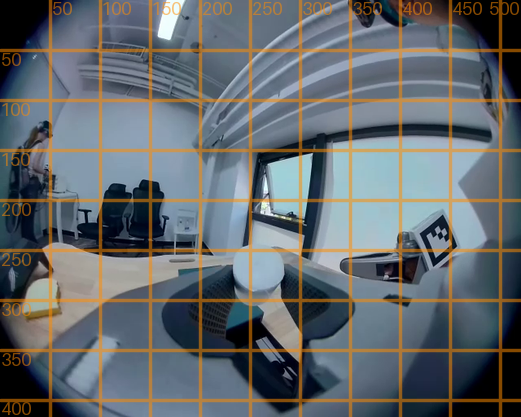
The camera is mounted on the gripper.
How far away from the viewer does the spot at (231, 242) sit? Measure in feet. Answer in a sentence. Its depth is about 5.3 feet.
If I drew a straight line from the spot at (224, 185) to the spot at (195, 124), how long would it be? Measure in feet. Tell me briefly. Approximately 5.0 feet.
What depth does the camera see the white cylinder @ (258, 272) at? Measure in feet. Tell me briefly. Somewhere near 0.3 feet.
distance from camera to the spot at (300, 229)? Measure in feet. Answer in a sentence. It's 3.7 feet away.
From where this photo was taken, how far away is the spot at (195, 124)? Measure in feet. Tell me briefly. Roughly 6.8 feet.
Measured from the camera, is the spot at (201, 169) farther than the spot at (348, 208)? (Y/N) Y
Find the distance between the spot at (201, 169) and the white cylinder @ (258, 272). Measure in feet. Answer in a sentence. It comes to 8.7 feet.
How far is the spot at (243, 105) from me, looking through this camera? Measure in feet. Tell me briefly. Looks like 3.4 feet.
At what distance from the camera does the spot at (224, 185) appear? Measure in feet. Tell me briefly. Estimated at 6.3 feet.
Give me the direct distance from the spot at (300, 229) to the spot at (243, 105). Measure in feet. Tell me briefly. Approximately 4.5 feet.
